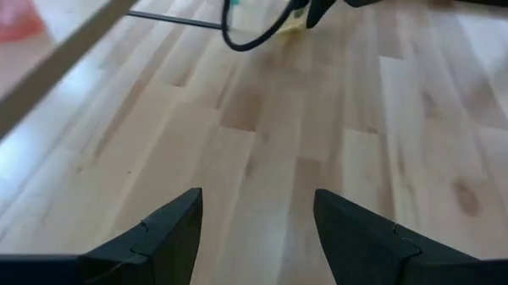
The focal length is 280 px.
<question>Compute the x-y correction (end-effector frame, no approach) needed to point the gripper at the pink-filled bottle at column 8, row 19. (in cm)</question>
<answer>left: 10.8, up: 7.0</answer>
